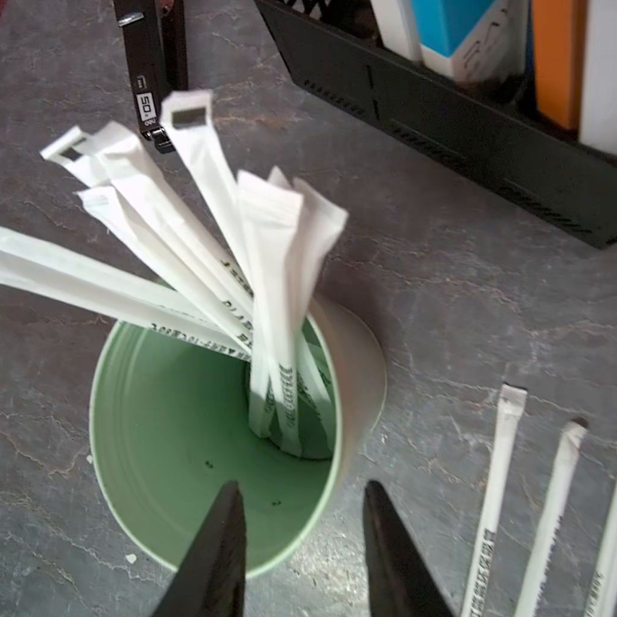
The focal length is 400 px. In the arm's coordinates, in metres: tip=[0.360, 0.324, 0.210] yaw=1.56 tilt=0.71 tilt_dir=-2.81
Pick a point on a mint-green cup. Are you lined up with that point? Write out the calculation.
Mint-green cup: at (176, 442)
Spot straight below the gripper: (342, 469)
Error right in the picture: about -0.092 m
Error up in the picture: about -0.004 m
Picture right, in the arm's axes = (cos(yaw), sin(yaw)) = (cos(1.56), sin(1.56)) = (0.011, 1.000)
Picture up, in the arm's axes = (-sin(yaw), cos(yaw)) = (-1.000, 0.011)
Move = error right * picture right + error up * picture up = -0.092 * (0.011, 1.000) + (-0.004) * (-1.000, 0.011) = (0.003, -0.092) m
Target = tip + move = (0.360, 0.324) + (0.003, -0.092) = (0.363, 0.232) m
Length of the move = sqrt(0.003^2 + (-0.092)^2) = 0.092 m
Lined up (within 0.02 m)? 0.092 >= 0.02, so no
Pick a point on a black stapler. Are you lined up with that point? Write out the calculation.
Black stapler: at (148, 3)
Spot straight below the gripper: (342, 469)
Error right in the picture: about -0.175 m
Error up in the picture: about 0.297 m
Picture right, in the arm's axes = (cos(yaw), sin(yaw)) = (cos(1.56), sin(1.56)) = (0.011, 1.000)
Picture up, in the arm's axes = (-sin(yaw), cos(yaw)) = (-1.000, 0.011)
Move = error right * picture right + error up * picture up = -0.175 * (0.011, 1.000) + 0.297 * (-1.000, 0.011) = (-0.299, -0.172) m
Target = tip + move = (0.360, 0.324) + (-0.299, -0.172) = (0.061, 0.152) m
Length of the move = sqrt((-0.299)^2 + (-0.172)^2) = 0.345 m
Lined up (within 0.02 m)? 0.345 >= 0.02, so no
